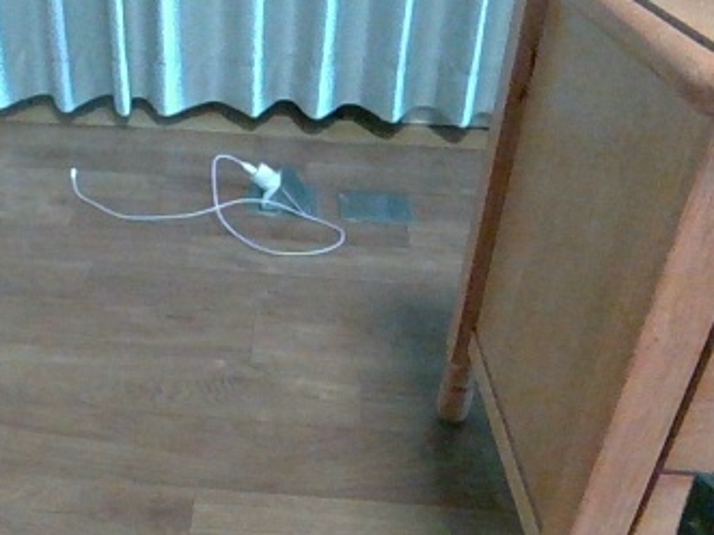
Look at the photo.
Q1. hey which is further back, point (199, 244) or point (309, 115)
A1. point (309, 115)

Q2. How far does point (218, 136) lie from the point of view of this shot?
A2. around 1.71 m

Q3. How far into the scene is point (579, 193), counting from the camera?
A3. around 0.61 m

